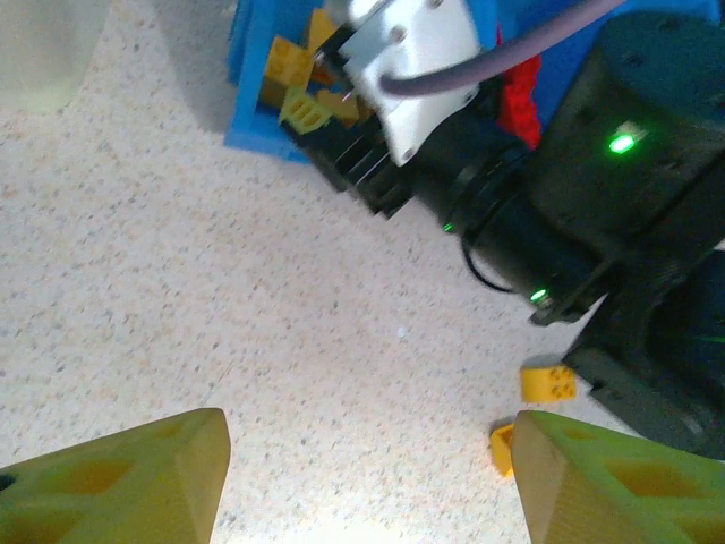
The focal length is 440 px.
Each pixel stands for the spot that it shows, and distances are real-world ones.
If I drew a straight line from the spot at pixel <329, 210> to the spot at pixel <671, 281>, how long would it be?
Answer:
249 millimetres
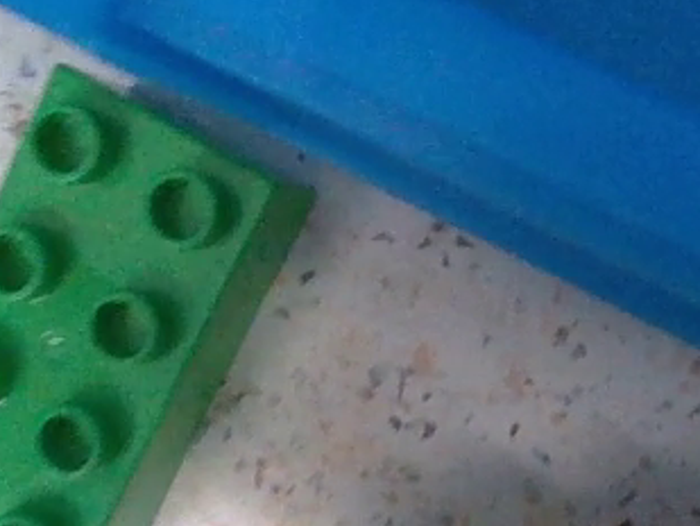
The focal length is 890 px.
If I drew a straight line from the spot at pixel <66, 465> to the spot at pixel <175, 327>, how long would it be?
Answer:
22 millimetres
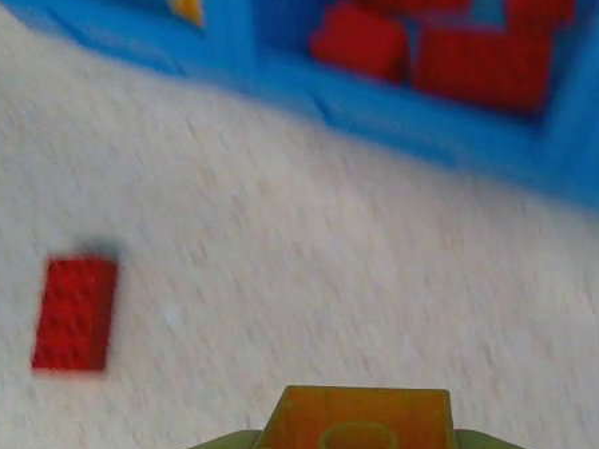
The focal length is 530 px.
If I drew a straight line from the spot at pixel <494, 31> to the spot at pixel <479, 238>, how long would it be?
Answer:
101 millimetres
